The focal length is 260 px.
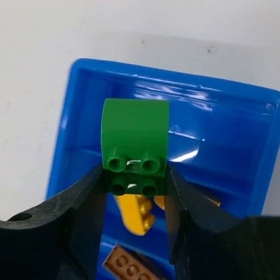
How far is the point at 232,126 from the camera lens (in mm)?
283

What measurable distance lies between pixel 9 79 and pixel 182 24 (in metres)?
0.265

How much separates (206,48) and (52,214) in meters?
0.271

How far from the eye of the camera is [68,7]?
35.4 cm

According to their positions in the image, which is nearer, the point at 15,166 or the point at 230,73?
the point at 230,73

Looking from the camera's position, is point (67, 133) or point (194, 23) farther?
point (194, 23)

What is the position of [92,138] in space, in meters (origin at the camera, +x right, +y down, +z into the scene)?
(-0.055, -0.002, 0.306)

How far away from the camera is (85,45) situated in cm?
34.7

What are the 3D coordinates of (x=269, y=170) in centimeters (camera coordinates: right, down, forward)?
(10.1, 2.3, 20.1)

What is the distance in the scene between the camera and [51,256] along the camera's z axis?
0.062m

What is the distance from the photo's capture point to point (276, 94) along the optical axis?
198 mm

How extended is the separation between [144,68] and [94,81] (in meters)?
0.071

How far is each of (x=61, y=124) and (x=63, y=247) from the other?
0.670 ft

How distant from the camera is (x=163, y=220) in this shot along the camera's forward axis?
1.013 feet

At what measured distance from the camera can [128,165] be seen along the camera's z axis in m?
0.135

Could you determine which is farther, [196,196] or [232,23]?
[232,23]

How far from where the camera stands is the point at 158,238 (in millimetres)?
292
